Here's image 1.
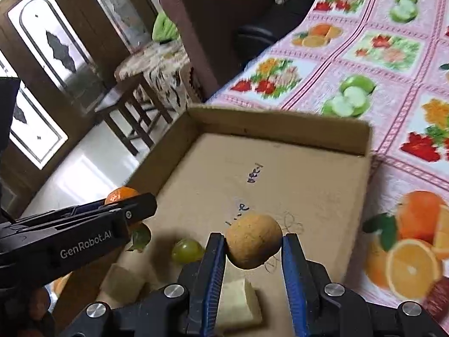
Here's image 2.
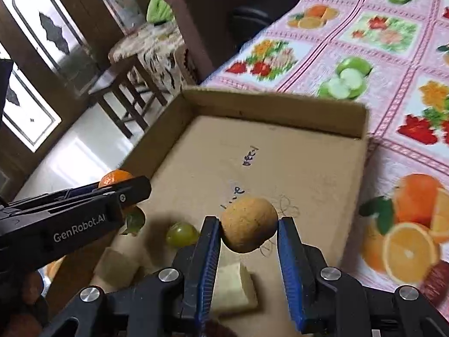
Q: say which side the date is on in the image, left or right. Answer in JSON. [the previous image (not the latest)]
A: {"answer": "right"}
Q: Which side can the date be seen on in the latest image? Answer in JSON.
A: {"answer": "right"}
